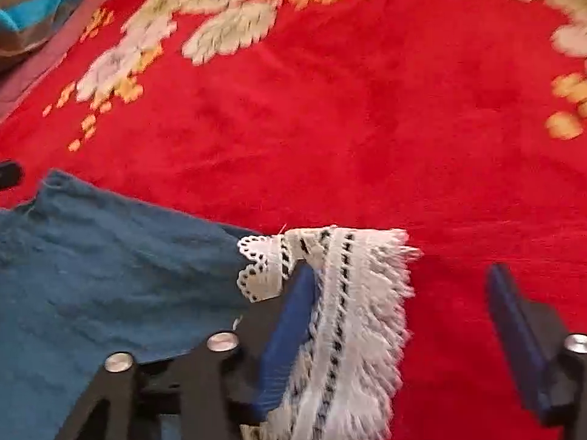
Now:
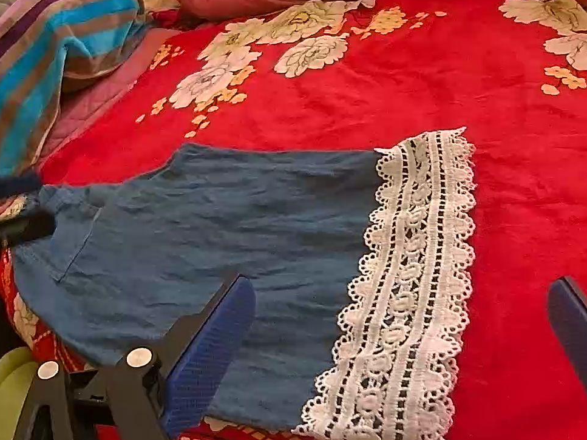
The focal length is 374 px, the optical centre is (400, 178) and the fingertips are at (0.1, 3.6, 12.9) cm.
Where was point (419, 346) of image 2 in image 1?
out of view
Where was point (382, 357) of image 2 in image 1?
out of view
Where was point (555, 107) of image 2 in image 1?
[565, 164]
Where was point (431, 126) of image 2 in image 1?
[354, 183]
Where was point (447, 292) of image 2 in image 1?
out of view
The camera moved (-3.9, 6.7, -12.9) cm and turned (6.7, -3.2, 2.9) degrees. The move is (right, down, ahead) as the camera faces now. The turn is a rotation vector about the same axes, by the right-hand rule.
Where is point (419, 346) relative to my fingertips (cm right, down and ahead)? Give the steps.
In image 1: out of view, so can't triangulate
Depth: about 15.2 cm
Right of the camera: about 0.8 cm
Down from the camera: about 7.4 cm
Offset = (right, down, depth) - fingertips = (0.8, 7.4, 15.2) - (0.1, 3.6, 12.9) = (0.7, 3.8, 2.3) cm
Between the fingers? no
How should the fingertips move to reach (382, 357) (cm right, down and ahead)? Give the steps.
In image 1: out of view, so can't triangulate
Depth: about 15.5 cm
Right of the camera: about -0.8 cm
Down from the camera: about 8.1 cm
Offset = (right, down, depth) - fingertips = (-0.8, 8.1, 15.5) - (0.1, 3.6, 12.9) = (-0.9, 4.5, 2.6) cm
Between the fingers? no
